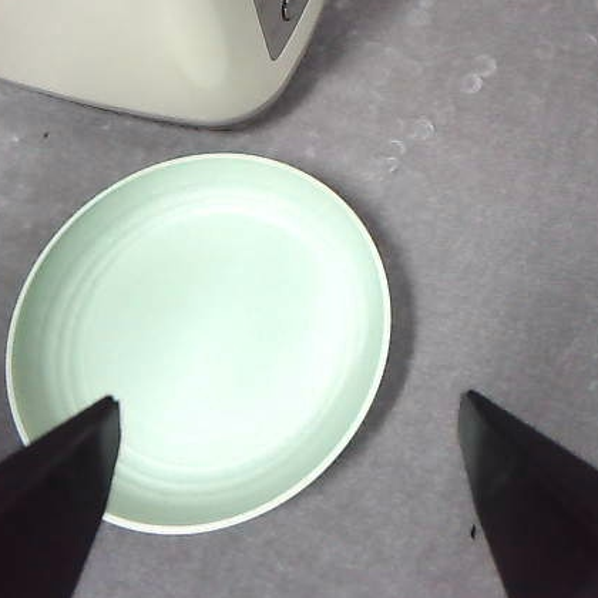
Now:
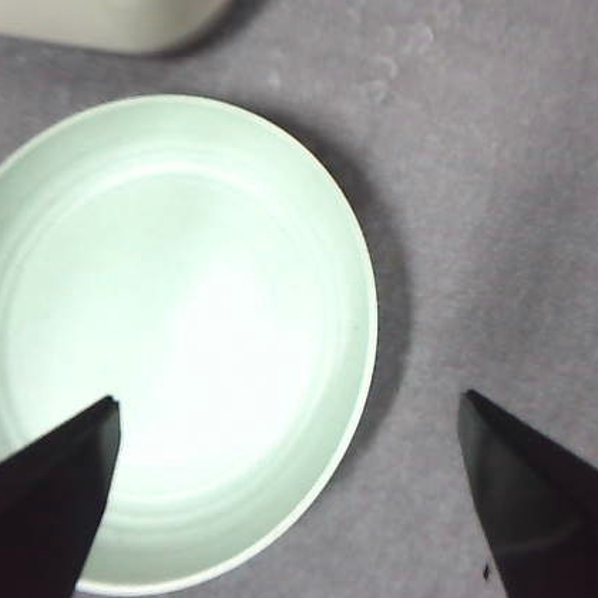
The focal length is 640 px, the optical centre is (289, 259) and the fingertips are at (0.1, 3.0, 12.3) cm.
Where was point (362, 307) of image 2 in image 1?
[378, 318]
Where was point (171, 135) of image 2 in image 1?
[228, 186]
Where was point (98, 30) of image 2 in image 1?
[179, 104]
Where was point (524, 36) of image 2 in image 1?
[502, 131]
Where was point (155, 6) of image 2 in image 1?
[227, 89]
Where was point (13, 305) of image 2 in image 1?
[86, 311]
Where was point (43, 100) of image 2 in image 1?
[122, 158]
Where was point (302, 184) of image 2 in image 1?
[334, 223]
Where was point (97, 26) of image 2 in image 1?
[178, 101]
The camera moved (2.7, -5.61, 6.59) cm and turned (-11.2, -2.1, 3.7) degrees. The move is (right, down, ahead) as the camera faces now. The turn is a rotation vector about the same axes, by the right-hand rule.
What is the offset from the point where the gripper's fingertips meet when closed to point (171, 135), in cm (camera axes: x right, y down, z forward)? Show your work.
In image 1: (228, 186)
Lens distortion: small
Without the rotation = (228, 186) rotated by (11.2, 2.1, -3.7) degrees = (241, 59)
Disparity in y = 59 - 135 = -76 px
Pixels from centre = 59 - 259 = -200 px
Depth = (focal length * move down - pixels from centre * move ahead) / disparity = (640 * (-5.61) - (-200) * 6.59) / (-76) = (-3590.4 - (-1318)) / (-76) = -2272.4 / (-76) = 29.9 cm
Right of the camera = (x - centre x) * depth / focal length = (171 - 289) * 29.9 / 640 = -5.5 cm
Down from the camera = (y - centre y) * depth / focal length = (135 - 259) * 29.9 / 640 = -5.8 cm
Offset = (right, down, depth) - fingertips = (-5.5, -5.8, 29.9) - (0.1, 3.0, 12.3) = (-5.6, -8.8, 17.6) cm
Between the fingers? no
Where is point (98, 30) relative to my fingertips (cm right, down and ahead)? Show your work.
In image 1: (179, 104)
Lens distortion: small
Without the rotation = (179, 104) rotated by (11.2, 2.1, -3.7) degrees = (182, -28)
Disparity in x = 182 - 98 = 84 px
Pixels from centre = 182 - 289 = -107 px
Depth = (focal length * move right - pixels from centre * move ahead) / disparity = (640 * 2.7 - (-107) * 6.59) / 84 = (1728 - (-705.13)) / 84 = 2433.13 / 84 = 29.0 cm
Right of the camera ~ -8.5 cm
Down from the camera ~ -10.3 cm
Offset = (right, down, depth) - fingertips = (-8.5, -10.3, 29.0) - (0.1, 3.0, 12.3) = (-8.6, -13.3, 16.7) cm
Between the fingers? no
